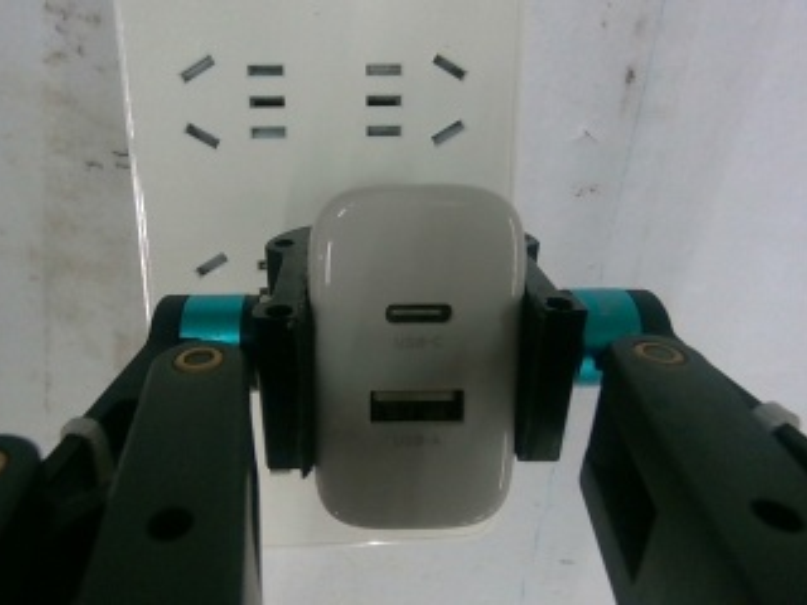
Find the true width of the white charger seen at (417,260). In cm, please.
Probably around 3.2 centimeters.
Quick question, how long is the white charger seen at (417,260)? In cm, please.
5.8 centimeters.
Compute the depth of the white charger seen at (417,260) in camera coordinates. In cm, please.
Maybe 8.7 centimeters.
